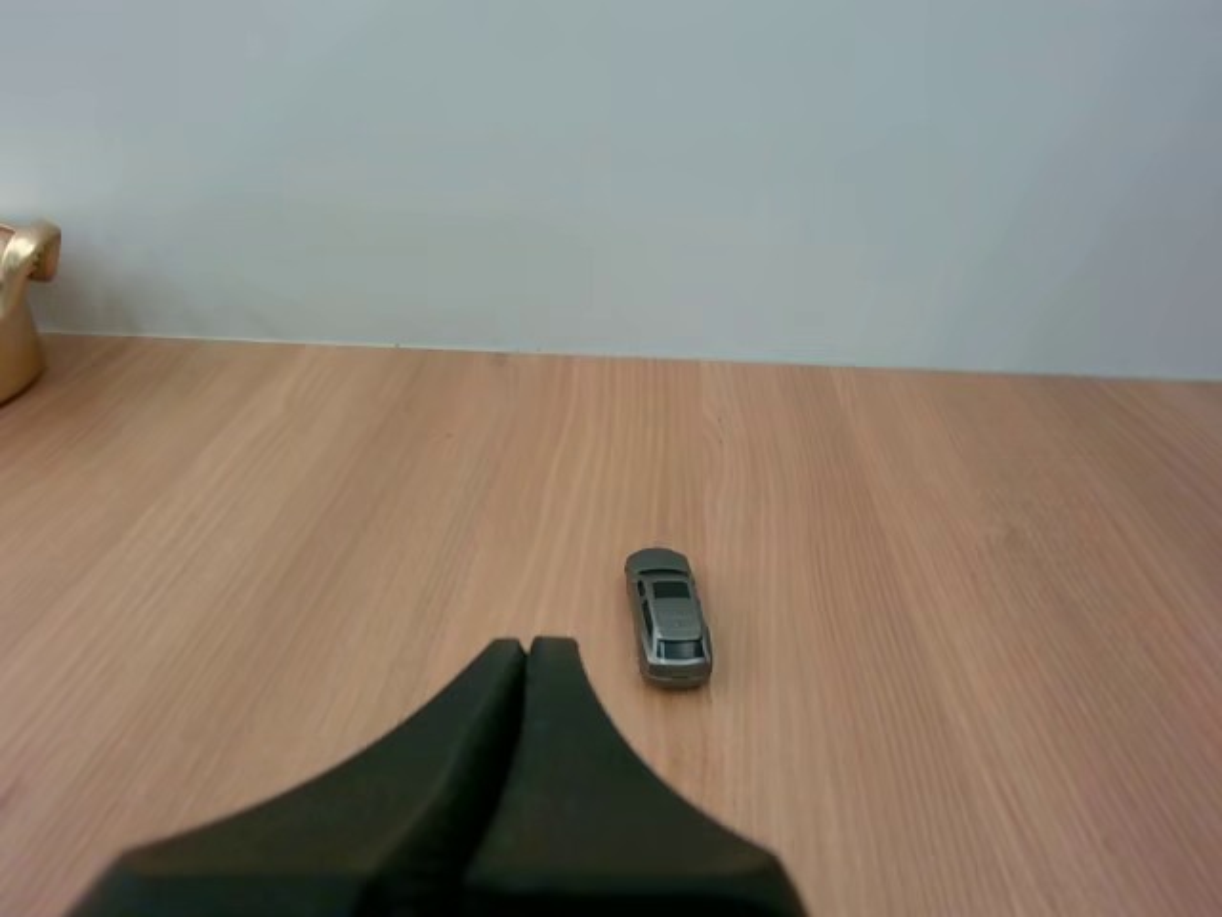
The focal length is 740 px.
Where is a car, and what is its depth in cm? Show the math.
Location: (673, 631)
Edge pixels: (636, 623), (701, 613)
Size in pixels = sqrt((701 - 636)^2 + (623 - 613)^2) = 66 px
Real size: about 2.4 cm
Distance from the camera = focal length * real size / size in pixels = 740 * 2.4 / 66 = 26.9 cm
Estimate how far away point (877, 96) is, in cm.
39.1
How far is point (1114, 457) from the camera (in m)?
0.398
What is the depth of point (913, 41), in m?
0.376
